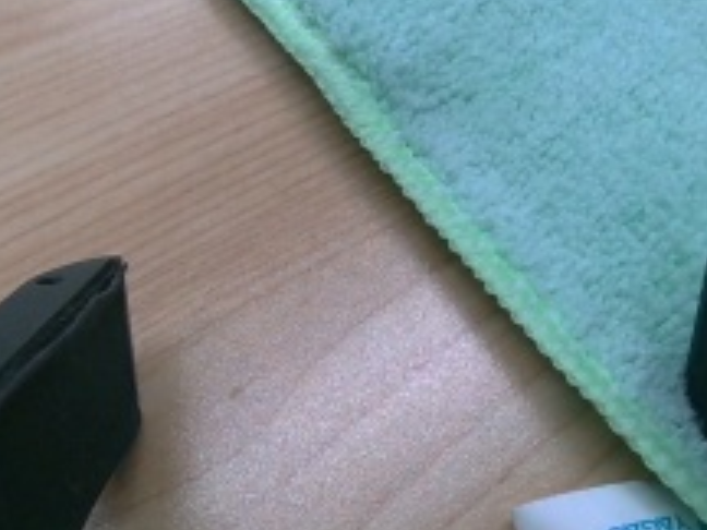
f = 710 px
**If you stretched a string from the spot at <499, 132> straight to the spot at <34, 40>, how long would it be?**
~9.1 centimeters

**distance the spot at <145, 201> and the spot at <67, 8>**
~5.0 centimeters

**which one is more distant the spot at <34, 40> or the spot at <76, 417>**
the spot at <34, 40>

